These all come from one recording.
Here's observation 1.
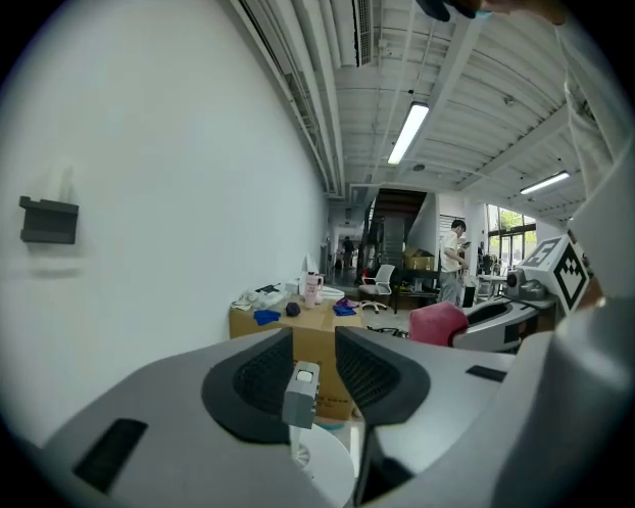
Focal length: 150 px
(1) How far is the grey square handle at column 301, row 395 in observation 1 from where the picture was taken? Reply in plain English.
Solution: Roughly 0.5 feet from the viewpoint.
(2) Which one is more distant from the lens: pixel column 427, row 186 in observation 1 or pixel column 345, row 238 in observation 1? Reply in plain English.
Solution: Looks like pixel column 345, row 238 in observation 1.
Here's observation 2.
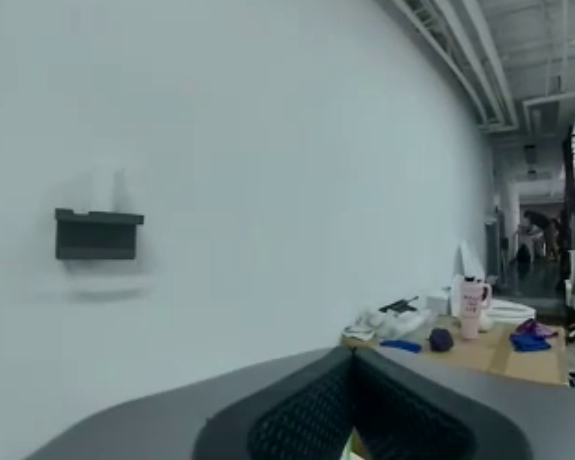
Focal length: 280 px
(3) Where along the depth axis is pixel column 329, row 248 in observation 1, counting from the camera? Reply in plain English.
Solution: Looks like 12.5 feet.
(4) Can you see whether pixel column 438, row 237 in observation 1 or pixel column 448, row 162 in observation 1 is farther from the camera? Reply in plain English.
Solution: Pixel column 438, row 237 in observation 1, I'd say.
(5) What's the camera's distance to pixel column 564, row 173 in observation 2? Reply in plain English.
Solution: The depth is 8.3 feet.
